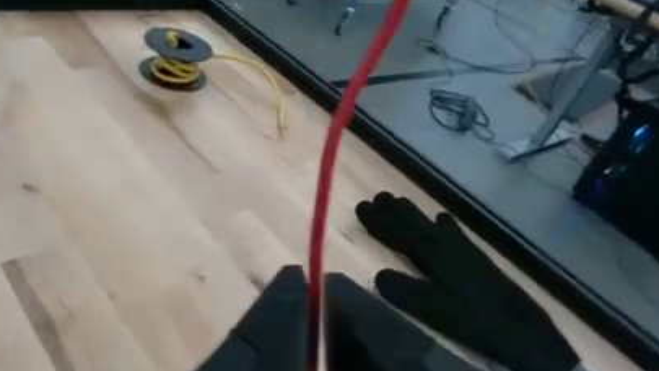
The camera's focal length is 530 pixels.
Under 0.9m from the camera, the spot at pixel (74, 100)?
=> Yes
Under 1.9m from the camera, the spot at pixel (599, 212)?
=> No
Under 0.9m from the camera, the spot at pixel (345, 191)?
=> Yes
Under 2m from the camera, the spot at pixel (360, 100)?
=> No
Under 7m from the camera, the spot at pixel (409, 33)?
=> Yes
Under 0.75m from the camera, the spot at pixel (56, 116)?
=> Yes
